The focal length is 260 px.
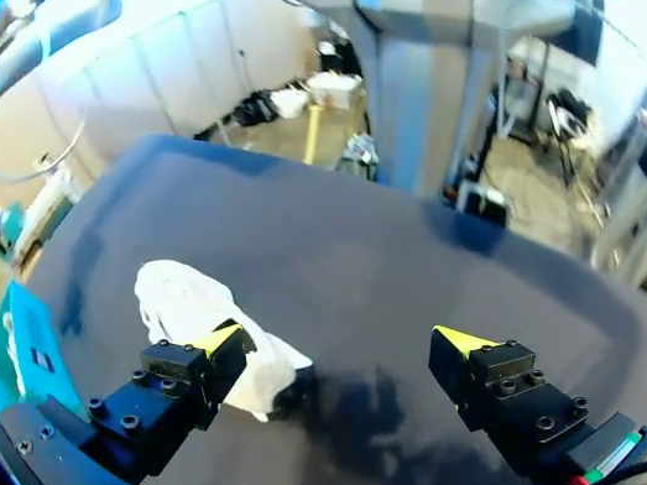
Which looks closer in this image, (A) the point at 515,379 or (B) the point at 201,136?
(A) the point at 515,379

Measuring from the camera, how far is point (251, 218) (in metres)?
0.431

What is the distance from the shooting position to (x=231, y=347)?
105 mm

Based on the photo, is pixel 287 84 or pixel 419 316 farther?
pixel 287 84

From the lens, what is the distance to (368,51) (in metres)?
0.525

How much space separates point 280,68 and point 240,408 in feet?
9.383

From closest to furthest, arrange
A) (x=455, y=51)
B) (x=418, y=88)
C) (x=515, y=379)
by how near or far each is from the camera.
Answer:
1. (x=515, y=379)
2. (x=455, y=51)
3. (x=418, y=88)

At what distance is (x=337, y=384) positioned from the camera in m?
0.268

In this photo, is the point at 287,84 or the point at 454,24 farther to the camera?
the point at 287,84

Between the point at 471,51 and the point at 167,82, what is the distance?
2108 mm

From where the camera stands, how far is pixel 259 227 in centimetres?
41.8

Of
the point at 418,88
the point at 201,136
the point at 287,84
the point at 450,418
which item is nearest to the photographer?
the point at 450,418

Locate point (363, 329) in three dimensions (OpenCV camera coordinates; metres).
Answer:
(0.047, 0.106, 0.303)

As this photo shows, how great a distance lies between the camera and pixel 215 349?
0.298 feet

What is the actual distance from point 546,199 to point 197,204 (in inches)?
77.88

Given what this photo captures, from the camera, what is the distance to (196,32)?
1404 millimetres

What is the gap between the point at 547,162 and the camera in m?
1.509

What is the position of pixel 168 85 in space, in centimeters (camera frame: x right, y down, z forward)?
(-125.8, -121.7, 153.8)

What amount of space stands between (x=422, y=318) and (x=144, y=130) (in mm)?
2247

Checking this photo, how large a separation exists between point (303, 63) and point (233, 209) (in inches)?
110.04

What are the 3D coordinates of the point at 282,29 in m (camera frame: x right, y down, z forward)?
(-0.453, -2.134, 1.966)

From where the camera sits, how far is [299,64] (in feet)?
7.939

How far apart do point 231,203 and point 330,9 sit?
1.500 ft
